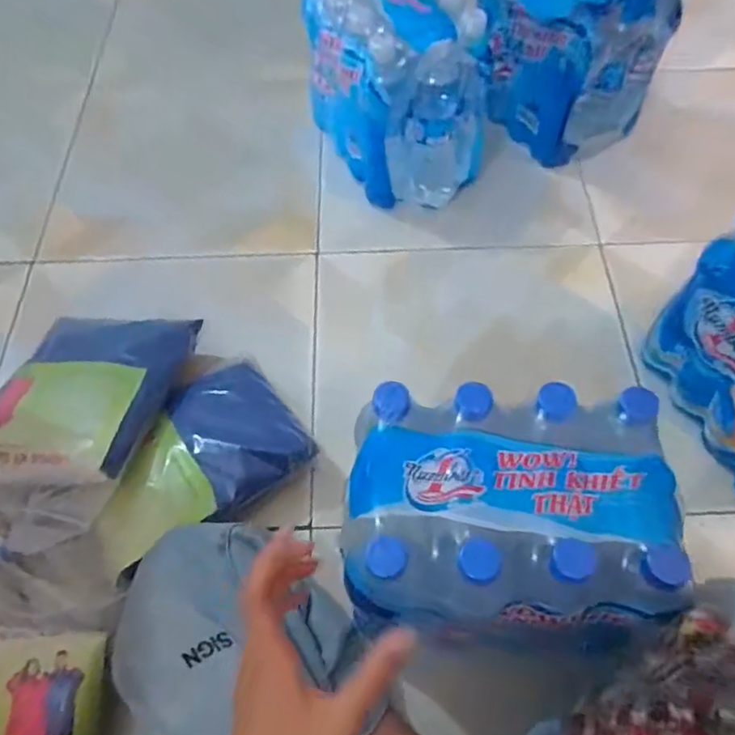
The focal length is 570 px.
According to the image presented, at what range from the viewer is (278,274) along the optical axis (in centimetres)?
80.4

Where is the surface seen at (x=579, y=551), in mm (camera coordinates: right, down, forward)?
(144, 126, 372)

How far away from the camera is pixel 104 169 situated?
0.95 metres

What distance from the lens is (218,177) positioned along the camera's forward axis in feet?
3.40

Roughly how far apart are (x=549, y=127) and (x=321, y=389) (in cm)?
51.3

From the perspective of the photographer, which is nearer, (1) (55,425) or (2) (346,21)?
(1) (55,425)

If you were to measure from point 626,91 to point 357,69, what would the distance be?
0.40 meters

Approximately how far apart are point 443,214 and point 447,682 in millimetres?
610

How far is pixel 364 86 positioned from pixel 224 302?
1.055 feet

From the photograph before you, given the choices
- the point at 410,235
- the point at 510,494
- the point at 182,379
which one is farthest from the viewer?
the point at 410,235

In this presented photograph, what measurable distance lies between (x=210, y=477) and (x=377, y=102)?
0.51m

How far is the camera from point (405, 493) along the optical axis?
40.1cm

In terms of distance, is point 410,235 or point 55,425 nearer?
point 55,425

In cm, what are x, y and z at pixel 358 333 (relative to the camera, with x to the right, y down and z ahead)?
(-1.1, -4.1, 74.8)

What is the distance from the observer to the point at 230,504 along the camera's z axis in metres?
0.56

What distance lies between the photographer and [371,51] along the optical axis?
28.38 inches

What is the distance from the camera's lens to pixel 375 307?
76.1 cm

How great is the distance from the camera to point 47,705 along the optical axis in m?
0.46

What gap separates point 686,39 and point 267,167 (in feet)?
2.87

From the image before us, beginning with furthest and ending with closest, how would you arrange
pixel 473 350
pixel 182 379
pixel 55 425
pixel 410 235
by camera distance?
pixel 410 235, pixel 473 350, pixel 182 379, pixel 55 425

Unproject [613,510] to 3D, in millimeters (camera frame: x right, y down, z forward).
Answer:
(174, 101, 388)

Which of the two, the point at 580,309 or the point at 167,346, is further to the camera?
the point at 580,309

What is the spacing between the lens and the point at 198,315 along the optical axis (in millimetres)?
763
